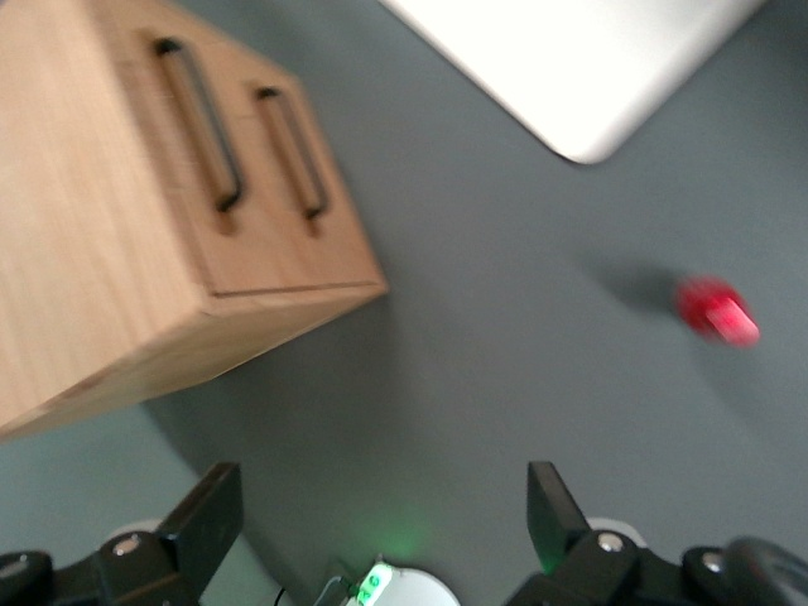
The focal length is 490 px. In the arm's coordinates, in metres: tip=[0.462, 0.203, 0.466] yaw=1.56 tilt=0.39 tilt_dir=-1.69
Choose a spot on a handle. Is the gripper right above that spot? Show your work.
Handle: at (197, 106)
Going straight down, the gripper lands at: (551, 311)
Offset right in the image ≈ -0.267 m
Offset up in the image ≈ 0.206 m
Image right, in the arm's axes = (cos(yaw), sin(yaw)) = (cos(1.56), sin(1.56)) = (0.011, 1.000)
Image up, in the arm's axes = (-sin(yaw), cos(yaw)) = (-1.000, 0.011)
Move = offset right * image right + offset up * image up = -0.267 * (0.011, 1.000) + 0.206 * (-1.000, 0.011) = (-0.209, -0.265) m
Goal = tip + move = (0.462, 0.203) + (-0.209, -0.265) = (0.253, -0.062) m
Distance to move = sqrt((-0.209)^2 + (-0.265)^2) = 0.337 m
Lined up (within 0.02 m)? 0.337 >= 0.02, so no
